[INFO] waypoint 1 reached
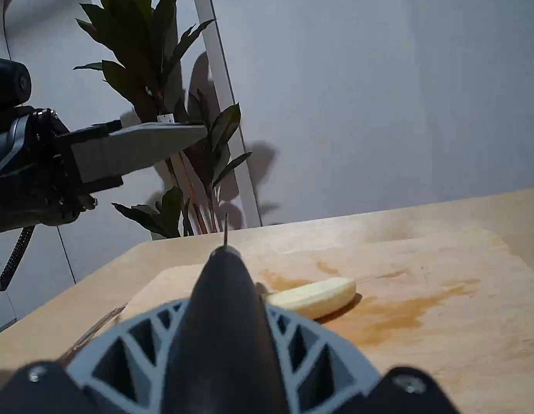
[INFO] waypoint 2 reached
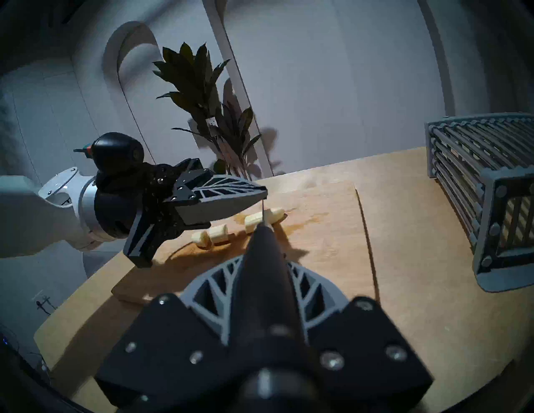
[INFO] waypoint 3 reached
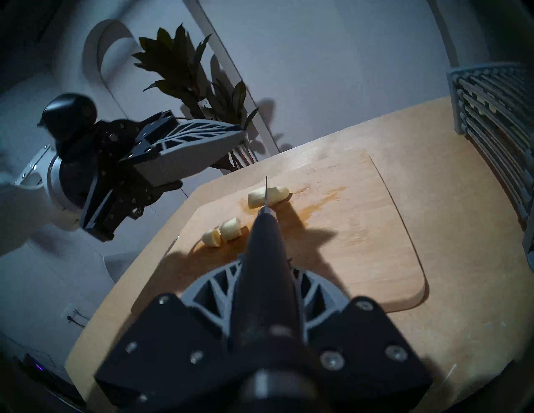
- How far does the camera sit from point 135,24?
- Around 115 centimetres.
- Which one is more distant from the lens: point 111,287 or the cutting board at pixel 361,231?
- Point 111,287 lies farther out.
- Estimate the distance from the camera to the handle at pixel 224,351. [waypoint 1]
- 8 centimetres or so.
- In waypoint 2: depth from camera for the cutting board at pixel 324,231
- Estimated at 24 centimetres.
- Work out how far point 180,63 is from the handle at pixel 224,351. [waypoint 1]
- Around 160 centimetres.
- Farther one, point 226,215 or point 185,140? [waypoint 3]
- Point 226,215 is the farther one.
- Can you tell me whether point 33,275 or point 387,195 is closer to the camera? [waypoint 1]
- point 387,195
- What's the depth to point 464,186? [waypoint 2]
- Close to 17 centimetres.
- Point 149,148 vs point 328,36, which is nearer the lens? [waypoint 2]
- Point 328,36 is closest.
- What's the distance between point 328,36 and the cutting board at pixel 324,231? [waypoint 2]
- 153 centimetres
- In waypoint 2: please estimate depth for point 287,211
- I'd say 32 centimetres.
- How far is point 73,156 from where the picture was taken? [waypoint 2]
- 172 centimetres or so.
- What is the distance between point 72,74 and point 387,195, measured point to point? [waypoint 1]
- About 171 centimetres apart.
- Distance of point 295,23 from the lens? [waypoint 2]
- That's 120 centimetres.
